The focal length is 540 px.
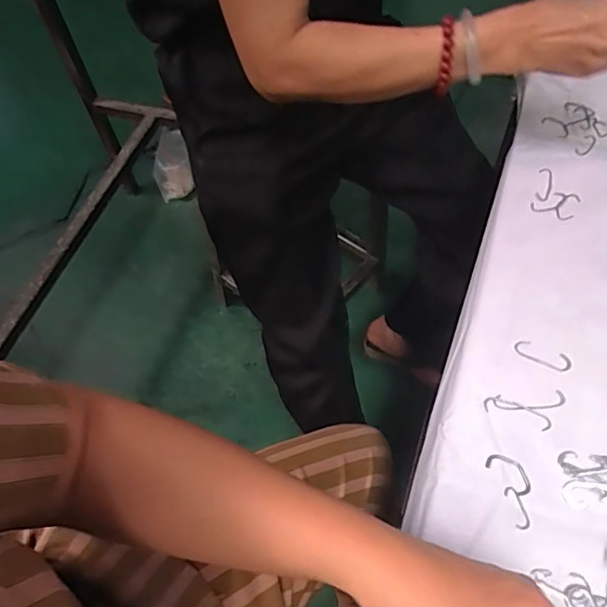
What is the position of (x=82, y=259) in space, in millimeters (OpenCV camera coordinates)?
(-610, -121, 1499)

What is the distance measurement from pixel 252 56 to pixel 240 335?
905mm

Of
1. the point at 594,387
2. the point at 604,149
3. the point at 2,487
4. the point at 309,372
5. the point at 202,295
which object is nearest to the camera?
the point at 2,487

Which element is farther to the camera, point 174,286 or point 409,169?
point 174,286

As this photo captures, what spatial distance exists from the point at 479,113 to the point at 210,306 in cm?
83.5

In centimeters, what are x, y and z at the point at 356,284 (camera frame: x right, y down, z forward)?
(12.6, -4.5, 128.8)

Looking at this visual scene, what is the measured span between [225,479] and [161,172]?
1379 millimetres

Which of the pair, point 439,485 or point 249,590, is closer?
point 439,485

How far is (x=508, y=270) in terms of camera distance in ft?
1.617

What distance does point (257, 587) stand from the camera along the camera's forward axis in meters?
0.450

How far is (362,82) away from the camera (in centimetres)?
49.6

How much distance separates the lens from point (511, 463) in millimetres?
405

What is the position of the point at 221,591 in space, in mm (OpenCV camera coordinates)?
(-66, 230, 435)

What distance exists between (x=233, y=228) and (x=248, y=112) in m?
0.160

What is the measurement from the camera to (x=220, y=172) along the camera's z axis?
71.2cm

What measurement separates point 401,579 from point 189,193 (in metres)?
1.467

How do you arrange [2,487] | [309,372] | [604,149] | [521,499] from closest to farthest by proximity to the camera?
[2,487] < [521,499] < [604,149] < [309,372]

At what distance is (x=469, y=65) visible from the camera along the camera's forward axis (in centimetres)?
48.1

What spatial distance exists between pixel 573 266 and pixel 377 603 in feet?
1.178

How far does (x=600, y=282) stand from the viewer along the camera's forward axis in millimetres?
485

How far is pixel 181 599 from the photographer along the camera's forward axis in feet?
1.290

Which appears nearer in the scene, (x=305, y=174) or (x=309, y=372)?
(x=305, y=174)

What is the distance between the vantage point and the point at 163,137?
1426 mm
